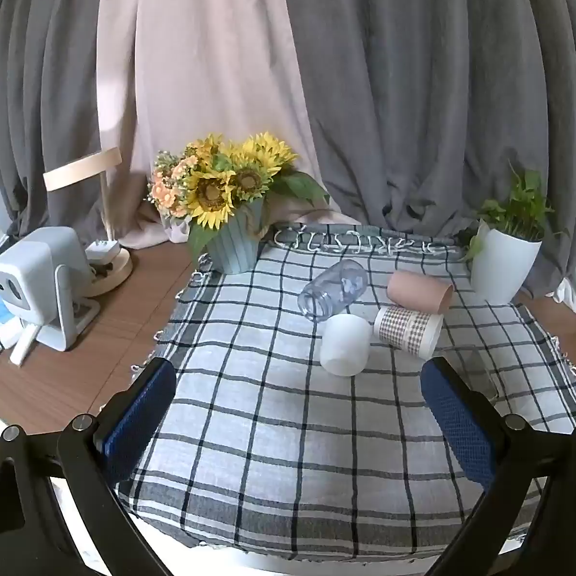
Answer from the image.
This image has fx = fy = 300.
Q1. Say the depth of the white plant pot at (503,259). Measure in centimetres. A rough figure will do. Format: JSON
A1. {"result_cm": 45}

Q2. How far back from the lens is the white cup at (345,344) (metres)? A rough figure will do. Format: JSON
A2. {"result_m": 0.36}

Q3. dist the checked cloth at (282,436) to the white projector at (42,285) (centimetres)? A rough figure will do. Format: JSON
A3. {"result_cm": 41}

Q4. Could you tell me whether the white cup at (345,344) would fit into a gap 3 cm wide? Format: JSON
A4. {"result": false}

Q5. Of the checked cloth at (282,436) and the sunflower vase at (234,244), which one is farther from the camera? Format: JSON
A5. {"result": "sunflower vase"}

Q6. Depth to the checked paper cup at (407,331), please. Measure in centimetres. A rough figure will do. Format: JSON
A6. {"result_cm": 39}

